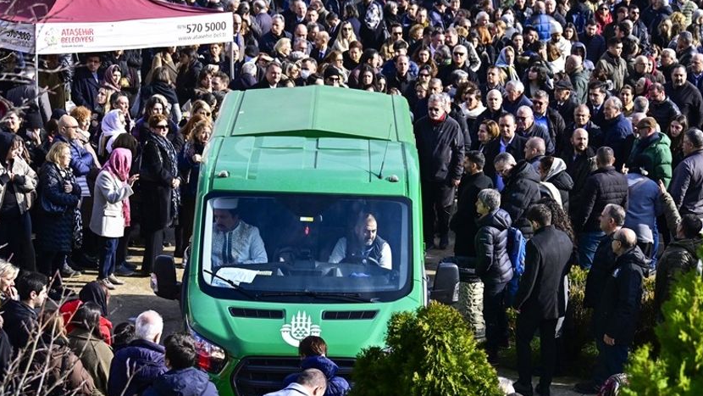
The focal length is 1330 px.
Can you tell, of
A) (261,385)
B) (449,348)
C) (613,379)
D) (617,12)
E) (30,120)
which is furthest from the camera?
(617,12)

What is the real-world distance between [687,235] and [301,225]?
3102mm

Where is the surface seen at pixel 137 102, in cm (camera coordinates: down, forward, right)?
(-122, 1696, -272)

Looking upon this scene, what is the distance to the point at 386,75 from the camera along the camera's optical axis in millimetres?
17313

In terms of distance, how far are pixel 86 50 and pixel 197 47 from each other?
10.8 feet

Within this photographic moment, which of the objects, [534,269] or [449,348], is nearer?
[449,348]

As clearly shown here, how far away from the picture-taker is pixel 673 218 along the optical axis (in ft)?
41.6

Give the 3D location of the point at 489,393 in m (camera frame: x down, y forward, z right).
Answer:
(0.85, 5.83, 0.60)

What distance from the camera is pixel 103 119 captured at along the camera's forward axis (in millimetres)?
14105

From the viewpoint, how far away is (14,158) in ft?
40.8

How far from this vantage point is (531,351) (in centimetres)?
1135

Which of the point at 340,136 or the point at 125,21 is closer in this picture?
the point at 340,136

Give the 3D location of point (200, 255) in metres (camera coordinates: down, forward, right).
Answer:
(0.42, 9.71, -1.10)

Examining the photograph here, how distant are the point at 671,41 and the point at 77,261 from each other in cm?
1034

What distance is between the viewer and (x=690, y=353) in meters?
3.79

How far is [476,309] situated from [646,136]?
3.32 m

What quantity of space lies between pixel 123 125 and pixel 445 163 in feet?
11.6

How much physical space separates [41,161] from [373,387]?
8337mm

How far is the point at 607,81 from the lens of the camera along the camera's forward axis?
16.6 meters

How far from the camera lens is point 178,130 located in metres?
14.5

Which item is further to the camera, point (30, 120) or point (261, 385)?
point (30, 120)

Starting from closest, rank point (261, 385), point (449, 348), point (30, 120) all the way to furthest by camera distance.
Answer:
1. point (449, 348)
2. point (261, 385)
3. point (30, 120)

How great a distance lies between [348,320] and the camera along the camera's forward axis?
9.30 m
